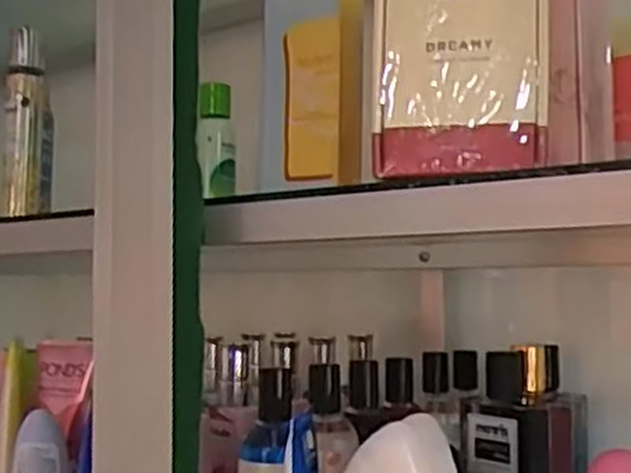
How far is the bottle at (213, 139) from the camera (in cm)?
72.5
